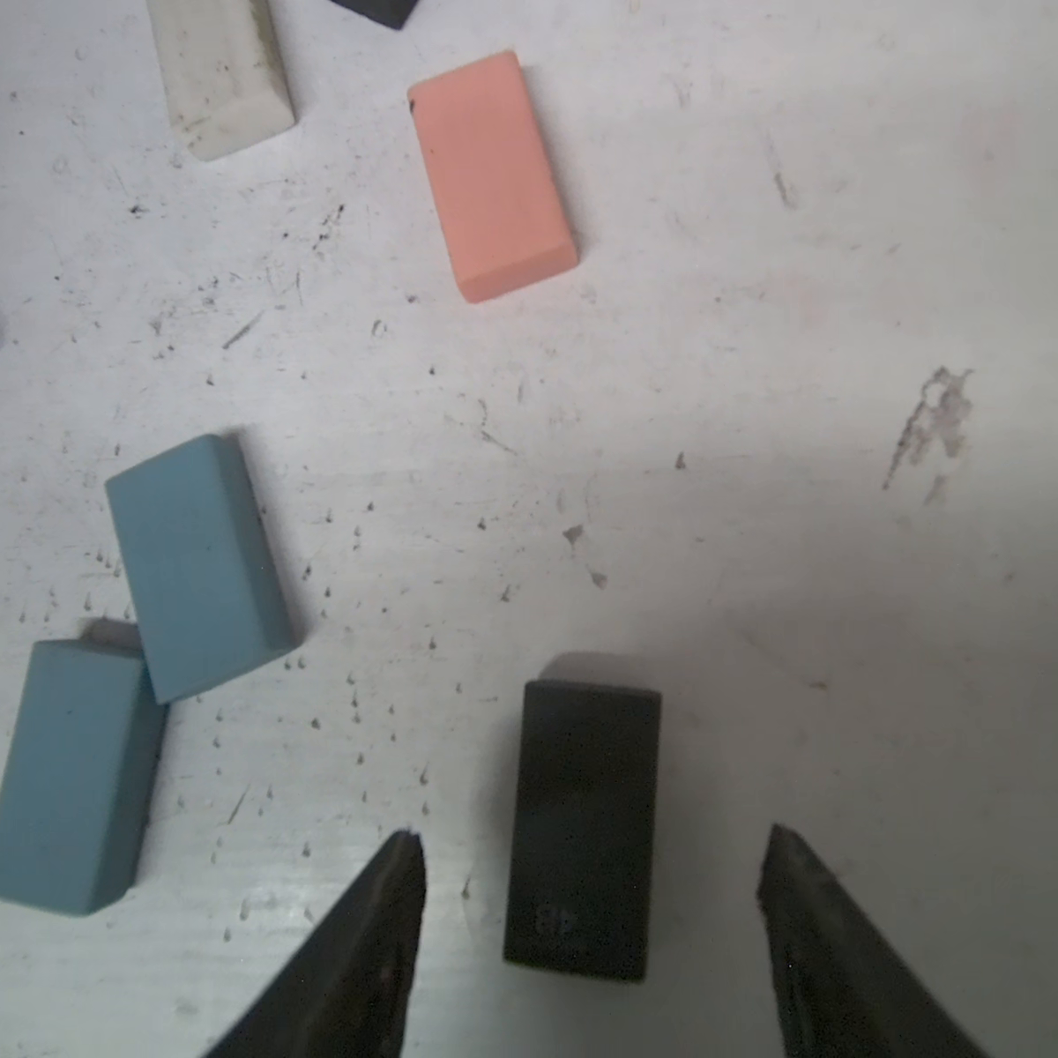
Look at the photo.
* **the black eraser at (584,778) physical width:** 1.0in.
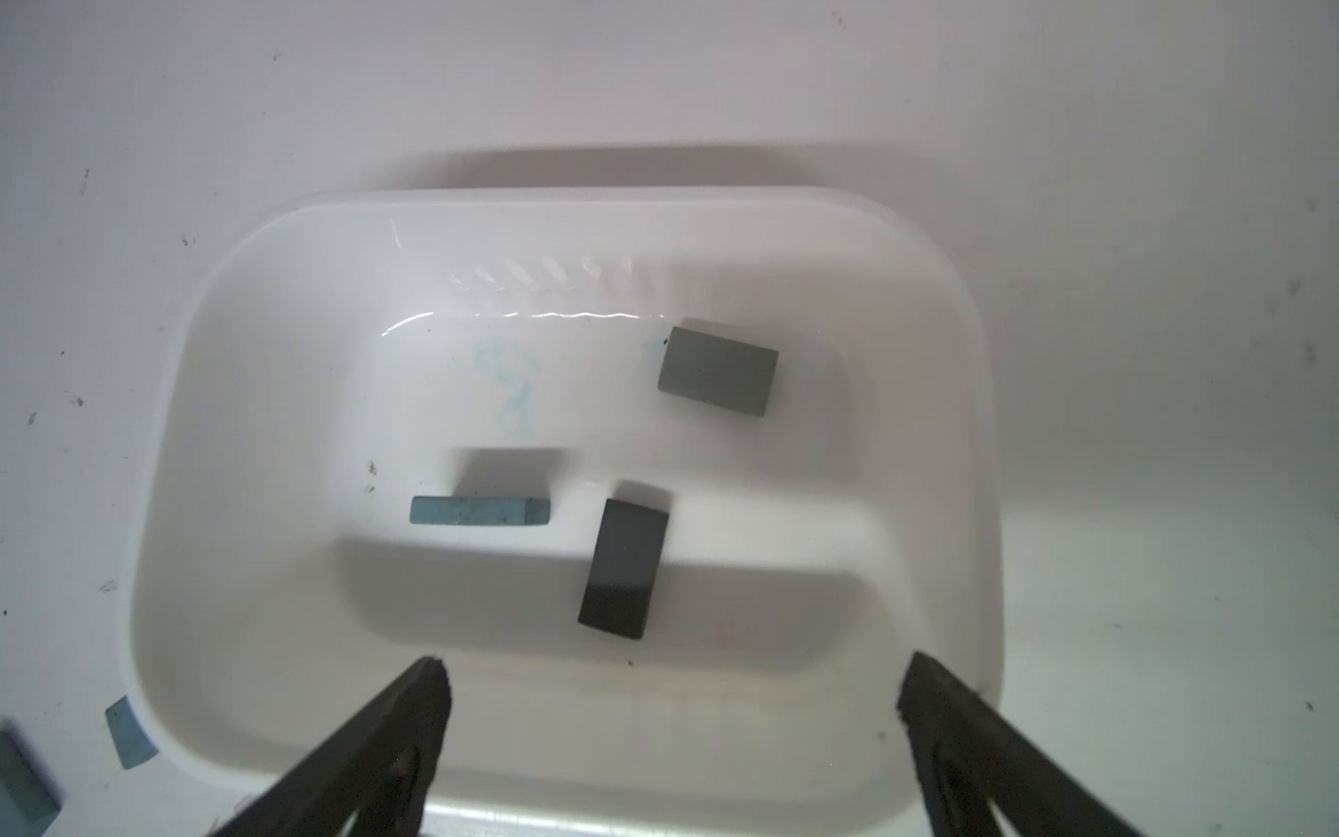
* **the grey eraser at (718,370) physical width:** 1.0in.
